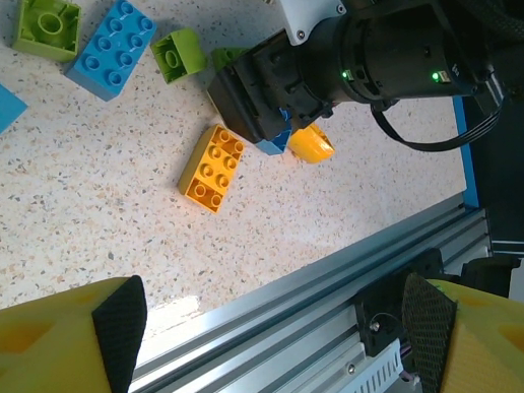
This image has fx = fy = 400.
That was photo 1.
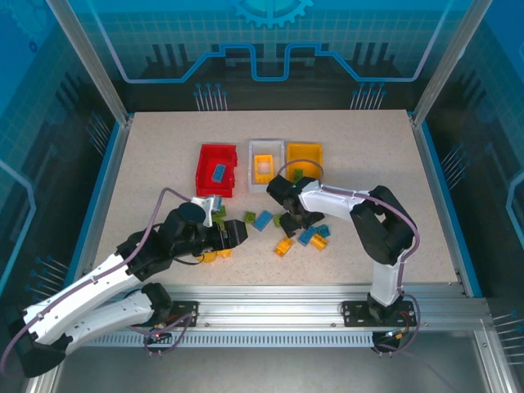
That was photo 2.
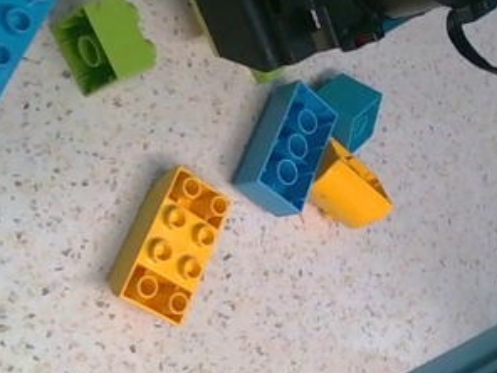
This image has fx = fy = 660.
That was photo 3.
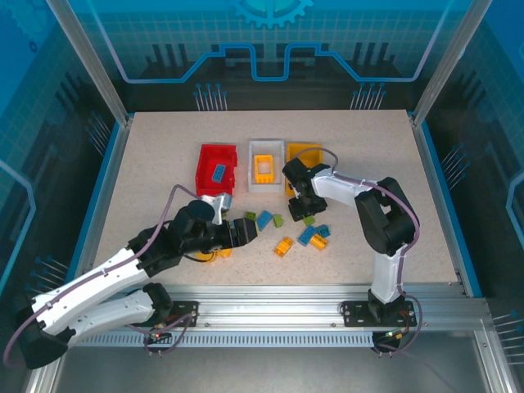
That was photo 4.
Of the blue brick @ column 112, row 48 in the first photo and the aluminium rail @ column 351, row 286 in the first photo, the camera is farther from the aluminium rail.
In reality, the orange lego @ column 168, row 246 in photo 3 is 35 millimetres wide.
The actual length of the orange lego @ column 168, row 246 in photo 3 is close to 60 millimetres.
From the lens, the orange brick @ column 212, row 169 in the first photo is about 297 millimetres away.
